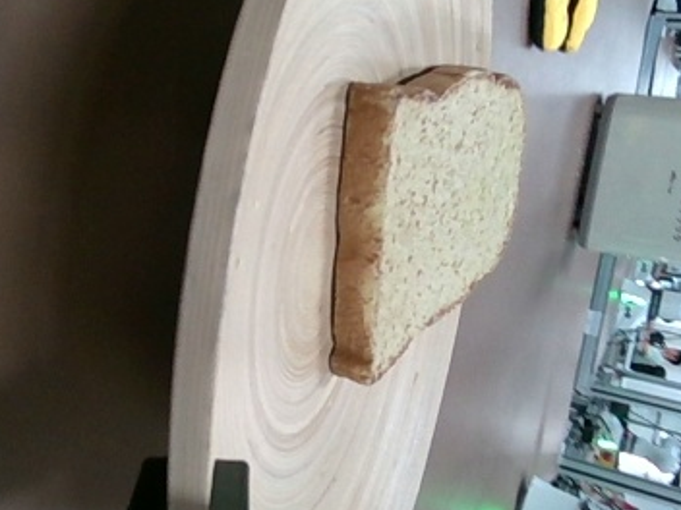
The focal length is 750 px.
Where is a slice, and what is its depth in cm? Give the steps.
Position in the image: (434, 140)
Opposite edges: (415, 337), (439, 68)
Size in the image = √((439 − 415)² + (337 − 68)²) = 270 px
Physical size ≈ 9.9 cm
Distance from the camera = focal length × physical size / size in the image = 750 × 9.9 / 270 = 27.5 cm
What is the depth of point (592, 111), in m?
1.096
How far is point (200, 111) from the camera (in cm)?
22.4
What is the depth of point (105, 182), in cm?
19.3
